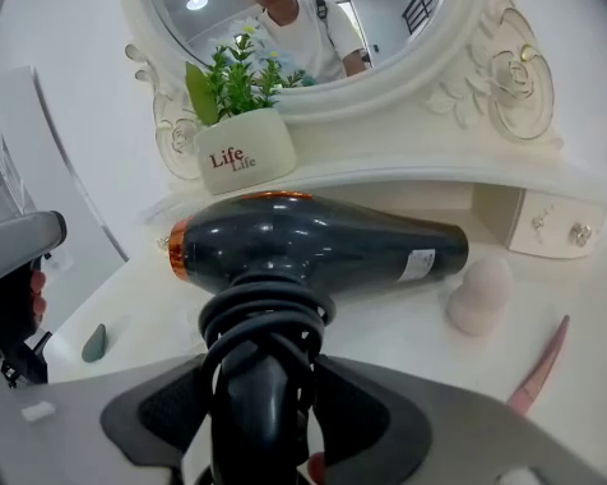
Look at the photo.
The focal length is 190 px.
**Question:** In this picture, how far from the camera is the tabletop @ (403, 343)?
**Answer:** ~12.2 cm

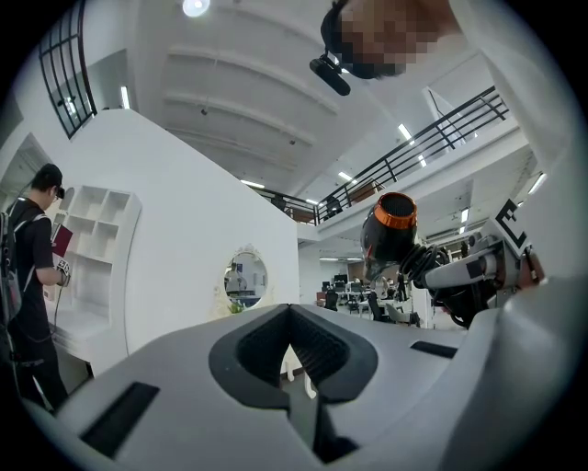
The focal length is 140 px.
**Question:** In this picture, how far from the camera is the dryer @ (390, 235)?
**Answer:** ~16.0 cm

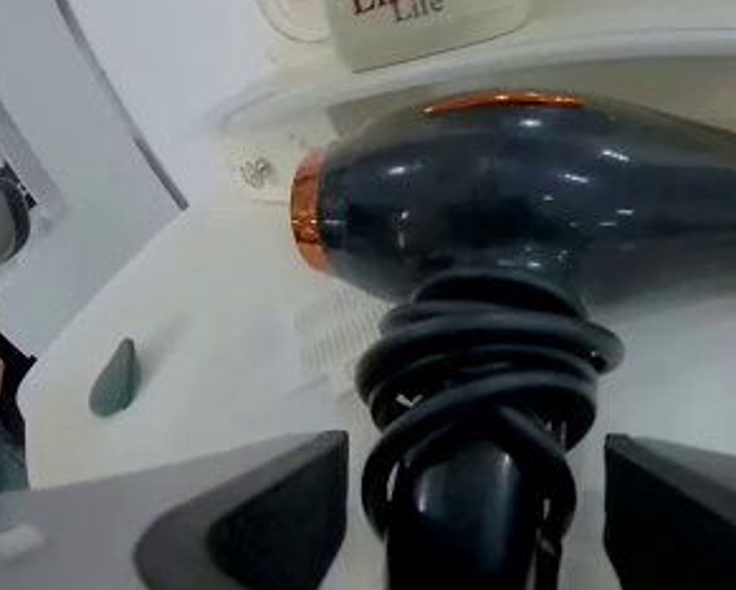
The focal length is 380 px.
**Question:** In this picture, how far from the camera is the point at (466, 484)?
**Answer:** ~9.1 cm

